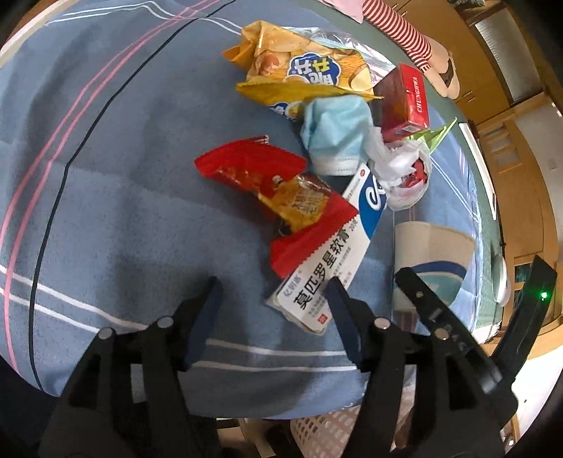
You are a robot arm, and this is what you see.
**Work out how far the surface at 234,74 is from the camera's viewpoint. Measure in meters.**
0.159

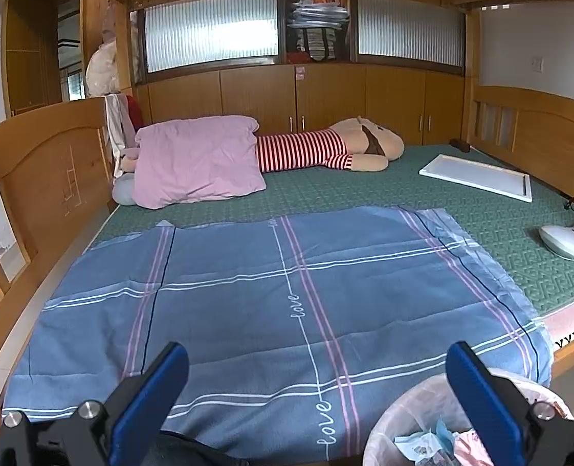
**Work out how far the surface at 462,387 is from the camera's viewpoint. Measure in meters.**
0.090

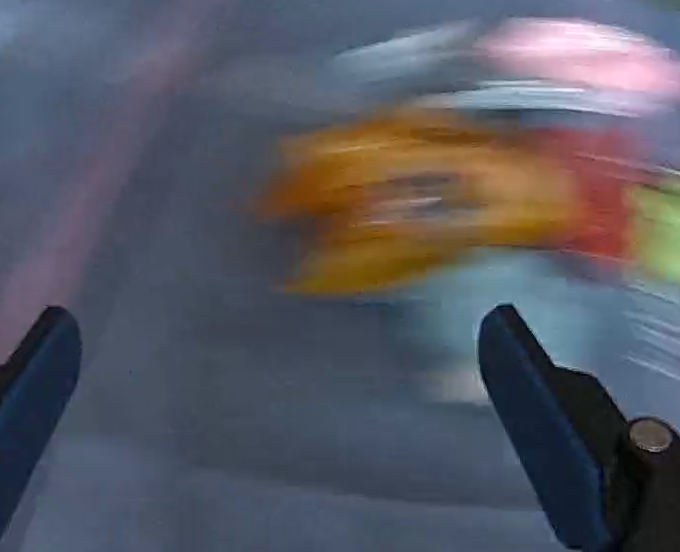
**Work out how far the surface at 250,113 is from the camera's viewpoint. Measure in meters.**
0.329

